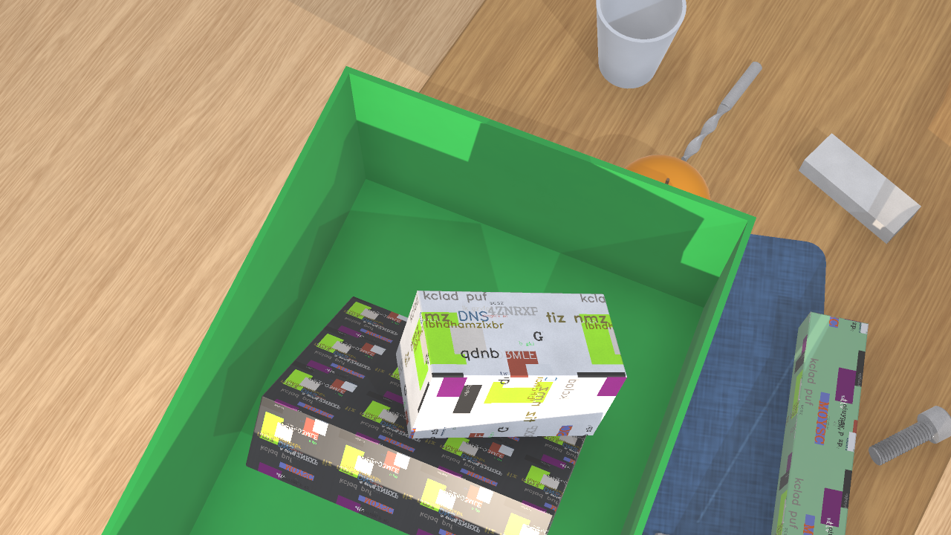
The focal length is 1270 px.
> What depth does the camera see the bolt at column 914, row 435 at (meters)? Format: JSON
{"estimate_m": 0.949}
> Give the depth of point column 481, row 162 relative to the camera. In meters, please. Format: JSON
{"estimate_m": 0.928}
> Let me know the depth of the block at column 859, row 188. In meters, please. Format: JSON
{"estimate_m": 1.024}
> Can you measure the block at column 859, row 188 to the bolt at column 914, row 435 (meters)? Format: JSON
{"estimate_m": 0.204}
